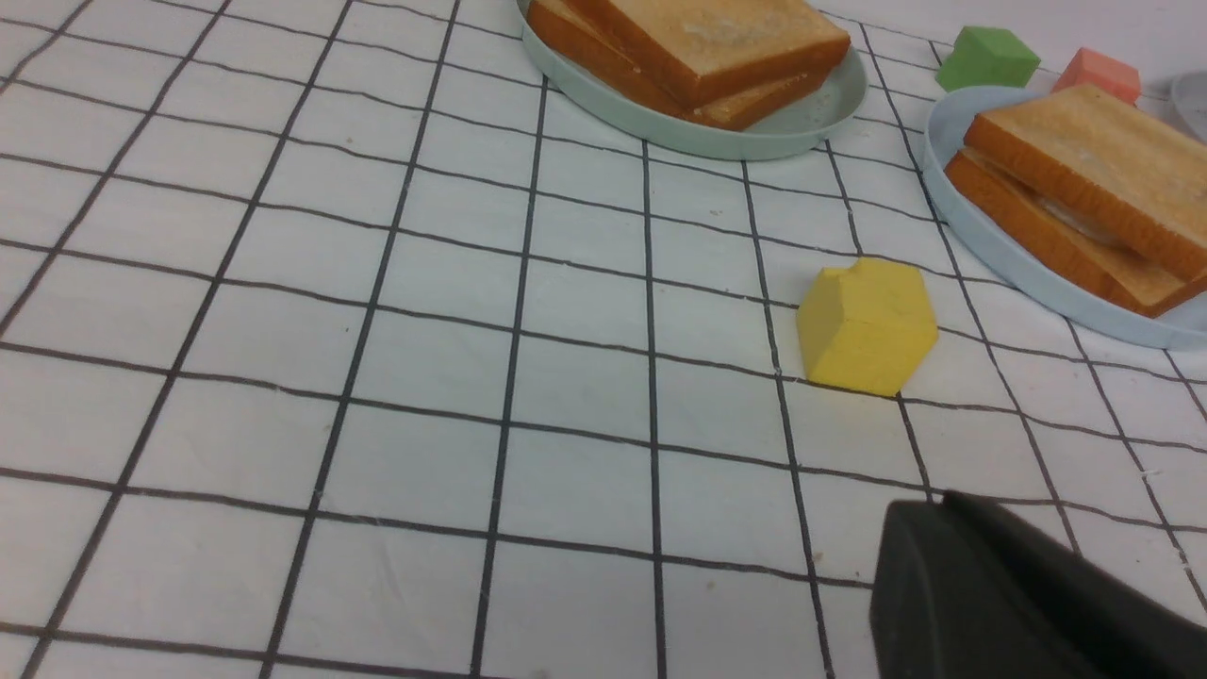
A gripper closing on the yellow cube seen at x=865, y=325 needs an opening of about 51 mm.
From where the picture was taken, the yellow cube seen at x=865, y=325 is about 284 mm away.
